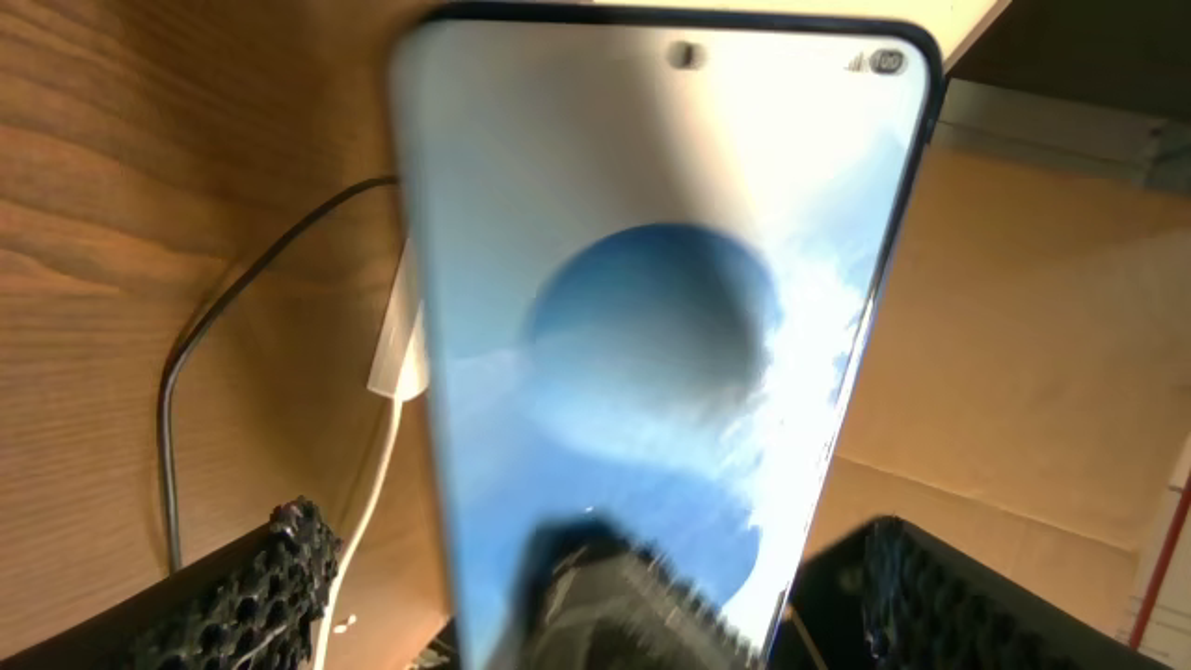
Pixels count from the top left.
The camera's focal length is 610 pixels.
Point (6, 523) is 0.0 centimeters above the table.
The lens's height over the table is 22.2 centimeters.
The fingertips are 21.5 centimeters off the table.
